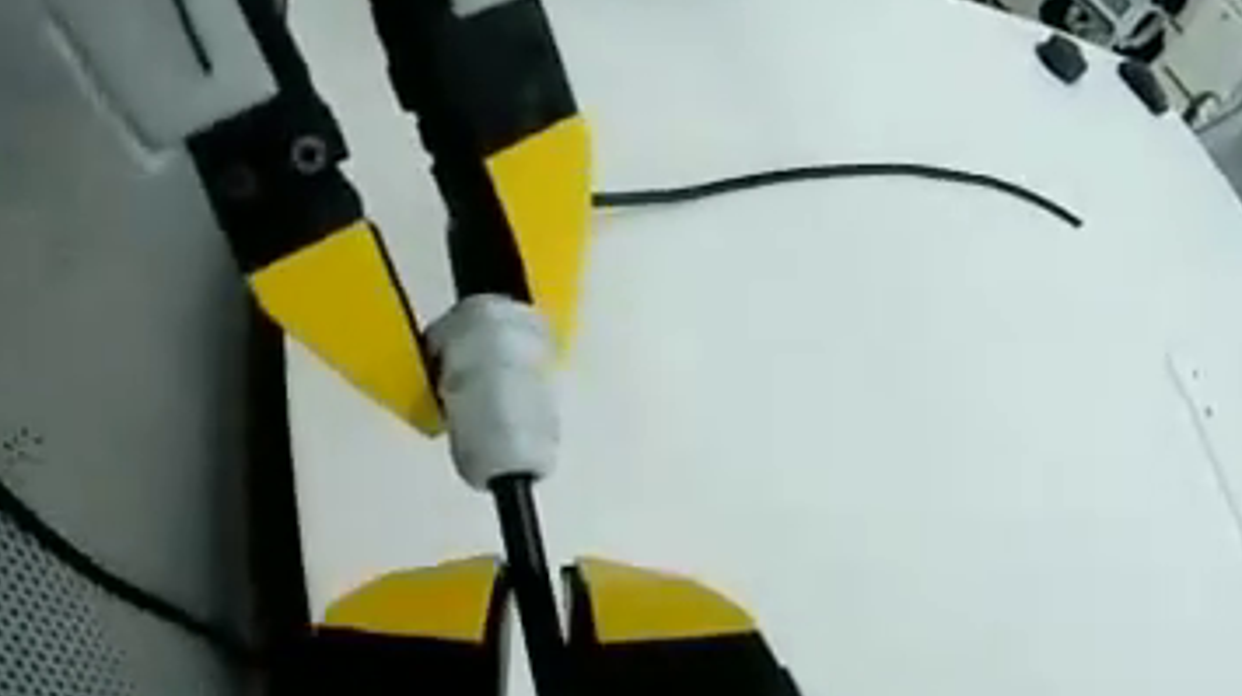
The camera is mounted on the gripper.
How far is the gland at pixel [491, 372] from where the picture was taken? Roughly is fine. Use a full sentence. -> The range from the camera to the gland at pixel [491, 372] is 12cm.
Across, is the gland at pixel [491, 372] bigger than 4cm? -> Nope.
